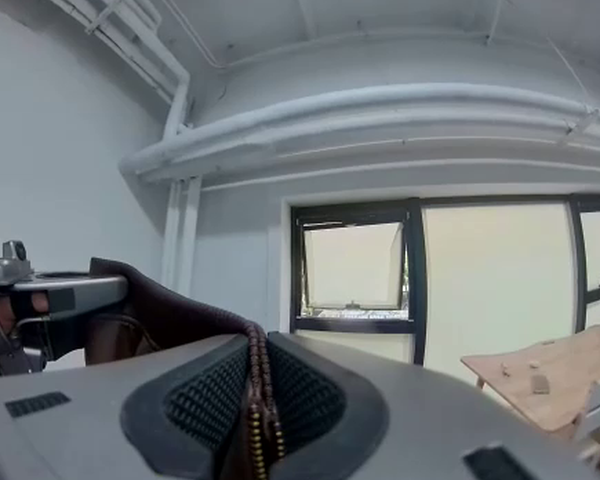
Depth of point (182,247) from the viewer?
Around 132.3 cm.

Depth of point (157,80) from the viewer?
Around 117.2 cm.

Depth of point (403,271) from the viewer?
Around 172.4 cm.

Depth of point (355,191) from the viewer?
Around 137.1 cm.

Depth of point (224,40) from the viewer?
Around 140.7 cm.

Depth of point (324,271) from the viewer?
Around 186.0 cm.

